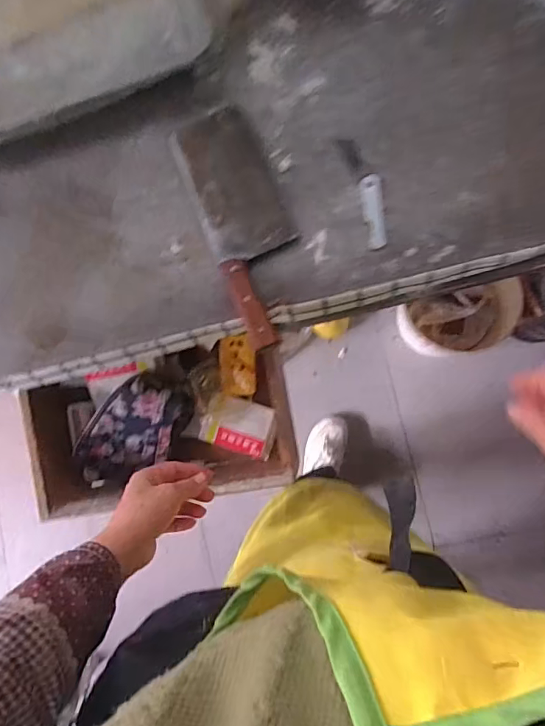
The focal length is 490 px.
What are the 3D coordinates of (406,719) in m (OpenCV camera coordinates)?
(0.050, 0.134, 0.184)

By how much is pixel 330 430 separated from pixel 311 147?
0.853m

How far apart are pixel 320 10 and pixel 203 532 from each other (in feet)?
4.139

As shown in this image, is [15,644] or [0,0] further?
[0,0]

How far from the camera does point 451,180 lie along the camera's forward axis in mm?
562

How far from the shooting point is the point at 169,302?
1.935ft

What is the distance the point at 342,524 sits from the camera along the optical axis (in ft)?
2.034

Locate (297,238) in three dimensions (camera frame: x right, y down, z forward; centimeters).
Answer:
(2.9, -14.7, 57.6)

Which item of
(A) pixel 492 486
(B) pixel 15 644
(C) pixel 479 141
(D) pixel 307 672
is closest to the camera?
(D) pixel 307 672

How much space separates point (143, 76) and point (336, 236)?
0.306 meters

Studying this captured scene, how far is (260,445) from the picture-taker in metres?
0.746

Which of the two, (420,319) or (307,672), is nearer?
(307,672)

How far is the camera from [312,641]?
0.745ft

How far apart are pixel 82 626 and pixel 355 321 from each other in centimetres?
108.8

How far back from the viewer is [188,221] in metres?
0.591

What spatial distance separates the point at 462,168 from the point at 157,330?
1.320ft

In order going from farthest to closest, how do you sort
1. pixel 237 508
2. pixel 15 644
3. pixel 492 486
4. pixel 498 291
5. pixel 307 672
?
pixel 237 508
pixel 492 486
pixel 498 291
pixel 15 644
pixel 307 672

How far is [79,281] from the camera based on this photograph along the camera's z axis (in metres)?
0.611

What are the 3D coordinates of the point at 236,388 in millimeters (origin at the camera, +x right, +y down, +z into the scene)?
(-55, 38, 736)

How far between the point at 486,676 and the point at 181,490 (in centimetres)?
36.2

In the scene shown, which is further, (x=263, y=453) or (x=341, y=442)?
(x=341, y=442)

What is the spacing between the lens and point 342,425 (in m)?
1.312

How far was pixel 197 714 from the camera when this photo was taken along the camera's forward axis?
0.671 feet
